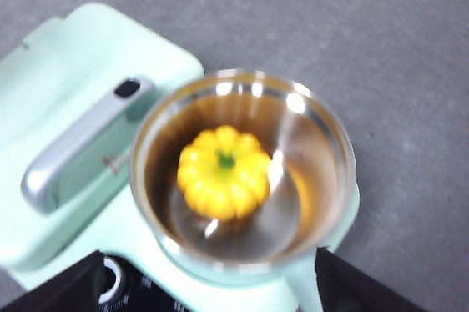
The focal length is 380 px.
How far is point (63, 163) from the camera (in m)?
0.28
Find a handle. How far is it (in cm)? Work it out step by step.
Position in the image: (128, 102)
Edges: (28, 202), (145, 78)
Apparent size = sqrt((145 - 28)**2 + (202 - 78)**2) = 170 px
Physical size ~ 13.3 cm
Distance = focal length * physical size / apparent size = 380 * 13.3 / 170 = 29.7 cm
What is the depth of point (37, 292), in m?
0.09
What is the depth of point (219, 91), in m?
0.30
